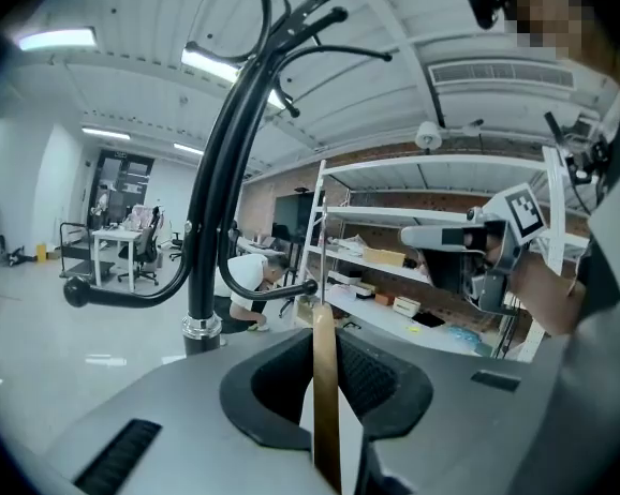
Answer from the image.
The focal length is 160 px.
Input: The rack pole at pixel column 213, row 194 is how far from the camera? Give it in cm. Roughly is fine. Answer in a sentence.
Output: The depth of the rack pole at pixel column 213, row 194 is 15 cm.
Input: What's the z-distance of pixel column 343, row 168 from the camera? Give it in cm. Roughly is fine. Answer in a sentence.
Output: Along the camera's viewing axis, pixel column 343, row 168 is 152 cm out.
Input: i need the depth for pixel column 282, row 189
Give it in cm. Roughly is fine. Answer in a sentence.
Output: The camera is separated from pixel column 282, row 189 by 348 cm.
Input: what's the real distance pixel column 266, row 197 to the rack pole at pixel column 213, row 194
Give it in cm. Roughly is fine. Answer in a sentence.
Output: The vector from pixel column 266, row 197 to the rack pole at pixel column 213, row 194 has a length of 412 cm.
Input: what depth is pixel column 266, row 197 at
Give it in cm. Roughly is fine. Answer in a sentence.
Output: Looking through the camera, pixel column 266, row 197 is about 396 cm away.
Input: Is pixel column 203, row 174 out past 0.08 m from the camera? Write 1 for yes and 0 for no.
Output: 1
